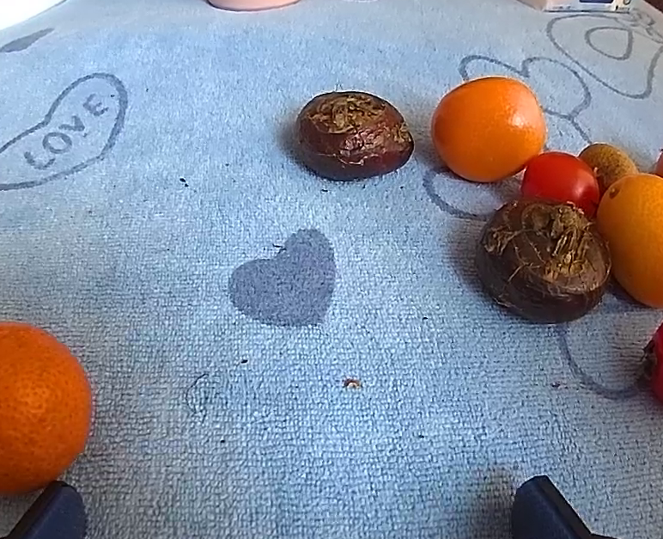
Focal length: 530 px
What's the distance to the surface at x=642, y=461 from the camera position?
4.6 inches.

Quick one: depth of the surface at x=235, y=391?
4.9 inches.

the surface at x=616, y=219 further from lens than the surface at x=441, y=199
No.

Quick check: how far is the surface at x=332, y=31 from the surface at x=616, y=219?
7.4 inches.

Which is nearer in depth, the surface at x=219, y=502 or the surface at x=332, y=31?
The surface at x=219, y=502.

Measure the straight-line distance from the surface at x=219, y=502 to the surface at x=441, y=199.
4.8 inches.

